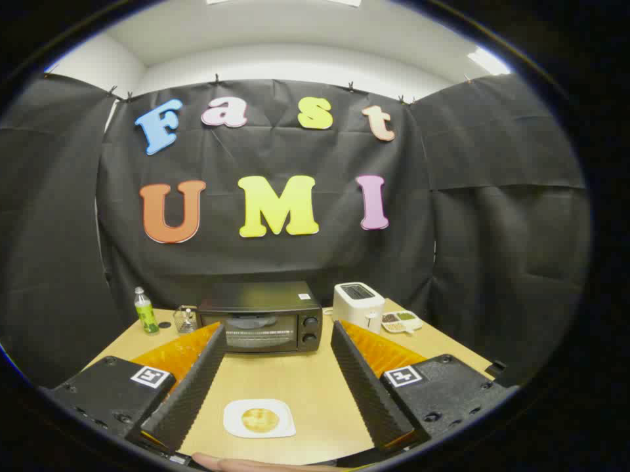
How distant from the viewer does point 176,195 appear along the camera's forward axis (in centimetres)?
80.3

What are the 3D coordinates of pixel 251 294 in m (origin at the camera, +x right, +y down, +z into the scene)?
(-0.181, 0.197, 0.586)

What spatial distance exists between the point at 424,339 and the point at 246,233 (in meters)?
0.831

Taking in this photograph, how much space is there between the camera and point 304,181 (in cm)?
100.0

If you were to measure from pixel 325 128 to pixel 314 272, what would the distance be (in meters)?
0.875

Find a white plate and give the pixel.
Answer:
(237, 427)

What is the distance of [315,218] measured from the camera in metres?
0.979

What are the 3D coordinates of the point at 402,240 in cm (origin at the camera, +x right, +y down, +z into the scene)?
(47.6, 2.6, 109.7)

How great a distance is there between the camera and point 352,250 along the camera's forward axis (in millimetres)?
997

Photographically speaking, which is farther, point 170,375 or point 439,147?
point 439,147

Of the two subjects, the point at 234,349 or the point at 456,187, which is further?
the point at 456,187

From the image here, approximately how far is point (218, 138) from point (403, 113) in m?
1.216

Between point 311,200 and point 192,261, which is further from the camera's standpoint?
point 311,200

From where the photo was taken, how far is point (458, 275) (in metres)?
0.950

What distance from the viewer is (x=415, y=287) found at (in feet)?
3.590

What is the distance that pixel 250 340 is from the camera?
0.484 meters

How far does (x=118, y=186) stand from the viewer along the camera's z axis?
676 millimetres

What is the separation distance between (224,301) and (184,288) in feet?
1.334

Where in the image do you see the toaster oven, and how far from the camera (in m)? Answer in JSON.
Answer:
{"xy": [260, 318], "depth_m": 0.473}

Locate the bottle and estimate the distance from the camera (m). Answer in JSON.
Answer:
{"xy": [146, 312], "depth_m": 0.491}
